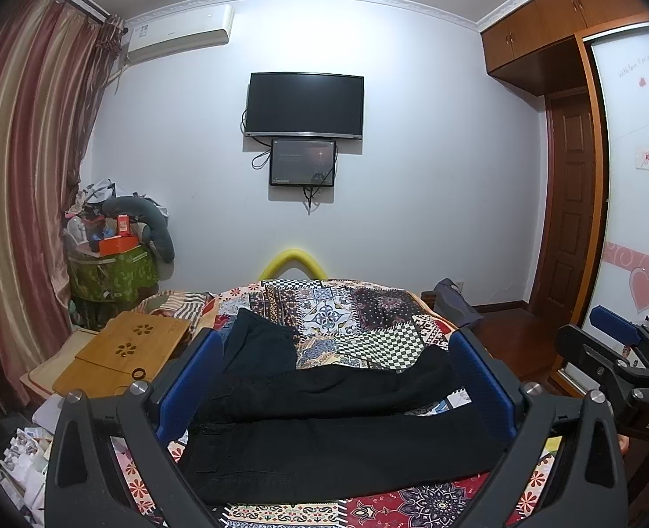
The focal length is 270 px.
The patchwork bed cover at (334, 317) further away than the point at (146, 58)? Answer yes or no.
No
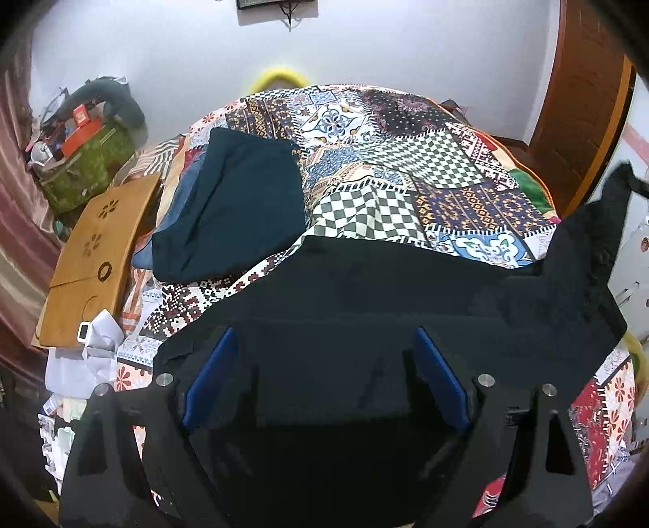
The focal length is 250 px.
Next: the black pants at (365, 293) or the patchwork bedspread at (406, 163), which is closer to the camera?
The black pants, I think.
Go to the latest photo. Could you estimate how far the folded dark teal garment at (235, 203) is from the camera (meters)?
It's roughly 0.39 metres from the lens.
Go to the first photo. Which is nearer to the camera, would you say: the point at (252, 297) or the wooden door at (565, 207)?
It's the point at (252, 297).
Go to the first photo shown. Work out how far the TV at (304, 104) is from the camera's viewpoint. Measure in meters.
Approximately 1.42 metres.
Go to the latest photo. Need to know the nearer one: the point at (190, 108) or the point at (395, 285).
The point at (395, 285), I think.
